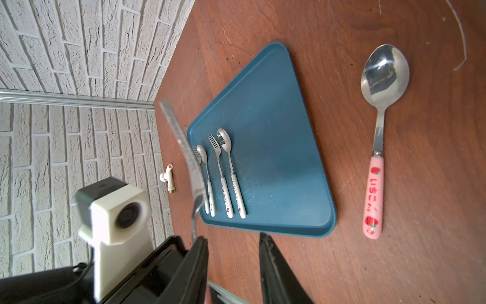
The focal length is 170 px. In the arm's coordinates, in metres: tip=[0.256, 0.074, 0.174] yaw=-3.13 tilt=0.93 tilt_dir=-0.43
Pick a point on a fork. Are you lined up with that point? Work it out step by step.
Fork: at (226, 201)
Going straight down, the gripper lands at: (346, 186)
Offset right in the image ≈ -0.223 m
Offset up in the image ≈ -0.084 m
Image right, in the arm's axes = (cos(yaw), sin(yaw)) = (cos(-3.13), sin(-3.13)) = (-1.000, -0.012)
Image up, in the arm's axes = (-sin(yaw), cos(yaw)) = (0.012, -1.000)
Move = offset right * image right + offset up * image up = -0.223 * (-1.000, -0.012) + (-0.084) * (0.012, -1.000) = (0.222, 0.087) m
New position = tip + move = (0.256, 0.074) + (0.222, 0.087) = (0.478, 0.161) m
Distance to move = sqrt(0.222^2 + 0.087^2) = 0.238 m
Lined up (within 0.02 m)? 0.238 >= 0.02, so no
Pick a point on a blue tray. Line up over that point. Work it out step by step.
Blue tray: at (257, 109)
Going straight down, the gripper lands at: (346, 186)
Offset right in the image ≈ -0.142 m
Offset up in the image ≈ 0.094 m
Image right, in the arm's axes = (cos(yaw), sin(yaw)) = (cos(-3.13), sin(-3.13)) = (-1.000, -0.012)
Image up, in the arm's axes = (-sin(yaw), cos(yaw)) = (0.012, -1.000)
Move = offset right * image right + offset up * image up = -0.142 * (-1.000, -0.012) + 0.094 * (0.012, -1.000) = (0.143, -0.092) m
New position = tip + move = (0.256, 0.074) + (0.143, -0.092) = (0.399, -0.018) m
Distance to move = sqrt(0.143^2 + (-0.092)^2) = 0.170 m
Lined up already (within 0.02 m)? 0.170 >= 0.02, so no
